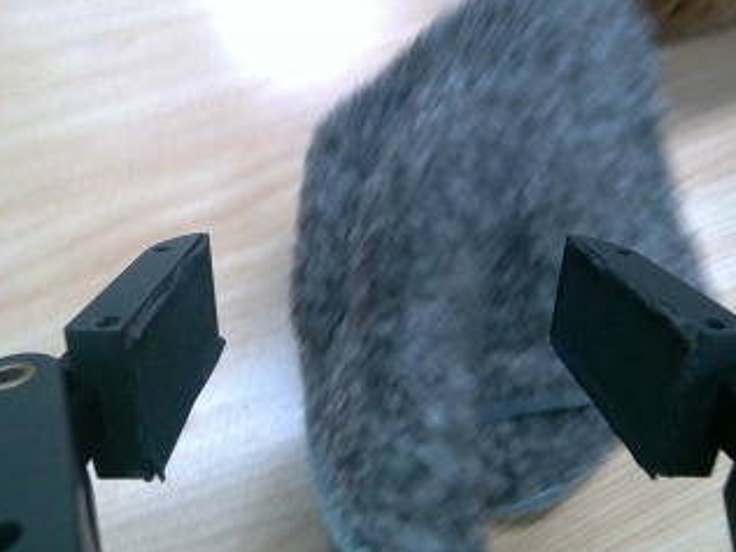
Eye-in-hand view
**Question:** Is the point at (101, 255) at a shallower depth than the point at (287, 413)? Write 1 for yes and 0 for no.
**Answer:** 0

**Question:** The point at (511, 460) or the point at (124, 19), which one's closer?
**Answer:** point at (511, 460)

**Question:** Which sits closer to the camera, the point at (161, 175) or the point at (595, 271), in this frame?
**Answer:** point at (595, 271)

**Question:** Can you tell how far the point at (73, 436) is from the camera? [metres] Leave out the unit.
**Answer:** 0.060

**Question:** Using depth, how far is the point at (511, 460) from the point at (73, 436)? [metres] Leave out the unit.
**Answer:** 0.106

